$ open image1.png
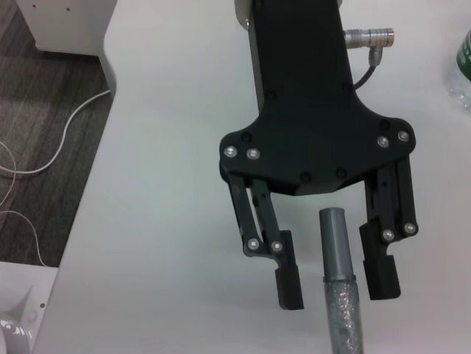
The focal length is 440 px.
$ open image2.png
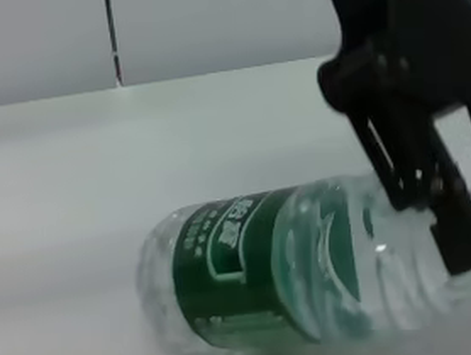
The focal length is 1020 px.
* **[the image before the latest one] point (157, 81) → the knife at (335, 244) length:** 229 millimetres
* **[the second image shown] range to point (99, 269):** 523 millimetres
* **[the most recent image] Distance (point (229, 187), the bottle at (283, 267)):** 254 millimetres
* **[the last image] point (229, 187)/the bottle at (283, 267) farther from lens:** point (229, 187)
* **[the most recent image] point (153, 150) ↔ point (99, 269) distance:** 174 millimetres
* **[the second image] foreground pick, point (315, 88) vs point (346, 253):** point (346, 253)
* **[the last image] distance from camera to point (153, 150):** 685 millimetres
